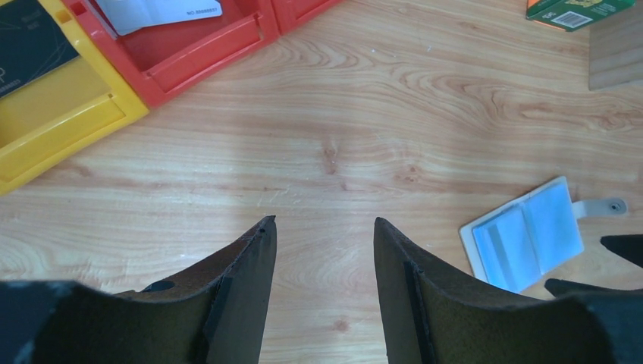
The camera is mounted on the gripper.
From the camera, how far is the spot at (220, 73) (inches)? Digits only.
11.4
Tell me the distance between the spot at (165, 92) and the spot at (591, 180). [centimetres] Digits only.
49.6
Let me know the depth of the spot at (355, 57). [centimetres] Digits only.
32.4
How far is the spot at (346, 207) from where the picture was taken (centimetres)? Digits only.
32.8
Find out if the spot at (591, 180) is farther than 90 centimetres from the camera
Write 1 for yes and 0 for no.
0
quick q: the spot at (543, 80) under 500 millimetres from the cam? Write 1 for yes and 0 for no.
1
